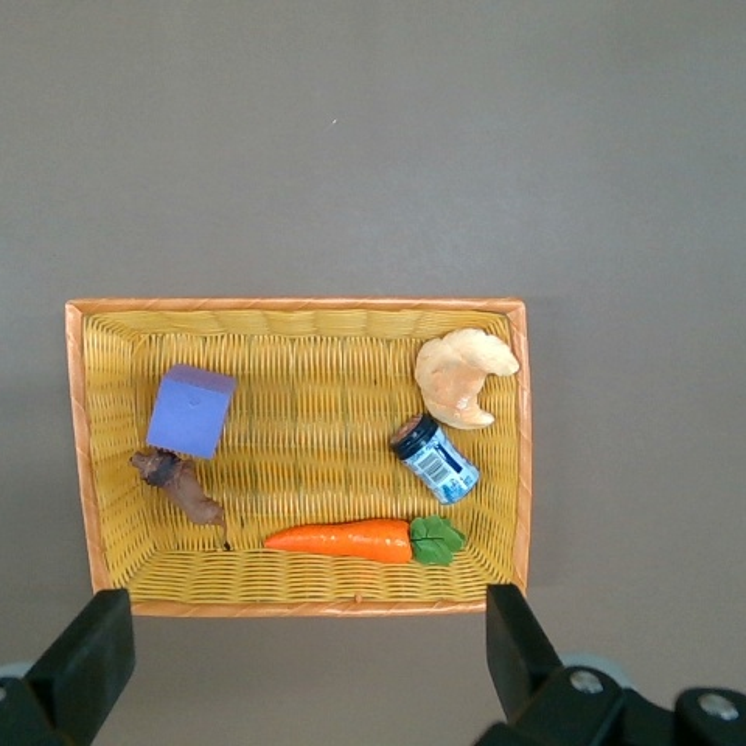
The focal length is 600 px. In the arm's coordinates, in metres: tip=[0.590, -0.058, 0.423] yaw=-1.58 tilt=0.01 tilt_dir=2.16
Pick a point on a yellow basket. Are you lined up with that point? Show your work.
Yellow basket: pixel (322, 366)
Going straight down, the gripper lands at: (338, 385)
Gap right in the image ≈ -0.014 m
Gap up in the image ≈ 0.020 m
Image right, in the arm's axes = (cos(yaw), sin(yaw)) = (cos(-1.58), sin(-1.58)) = (-0.009, -1.000)
Image up, in the arm's axes = (-sin(yaw), cos(yaw)) = (1.000, -0.009)
Move = gap right × image right + gap up × image up = -0.014 × (-0.009, -1.000) + 0.020 × (1.000, -0.009) = (0.020, 0.014) m
Target = tip + move = (0.590, -0.058) + (0.020, 0.014) = (0.610, -0.044) m
Length of the move = √(0.020² + 0.014²) = 0.024 m
Lined up (within 0.02 m)? 0.024 ≥ 0.02, so no
